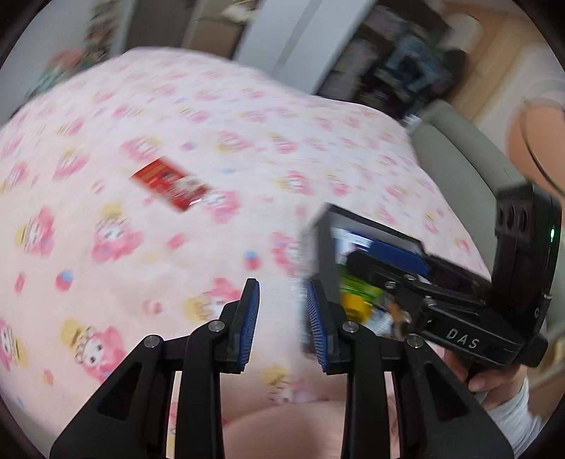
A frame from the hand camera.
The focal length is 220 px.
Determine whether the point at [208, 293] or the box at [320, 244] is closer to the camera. the point at [208, 293]
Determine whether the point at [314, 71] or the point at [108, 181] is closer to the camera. the point at [108, 181]
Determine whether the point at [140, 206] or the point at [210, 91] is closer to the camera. the point at [140, 206]
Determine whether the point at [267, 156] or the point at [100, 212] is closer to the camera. the point at [100, 212]
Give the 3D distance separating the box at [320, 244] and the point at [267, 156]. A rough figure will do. about 30 centimetres
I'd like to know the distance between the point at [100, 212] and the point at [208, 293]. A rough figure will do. about 23 centimetres
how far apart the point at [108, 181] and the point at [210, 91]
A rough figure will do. about 54 centimetres
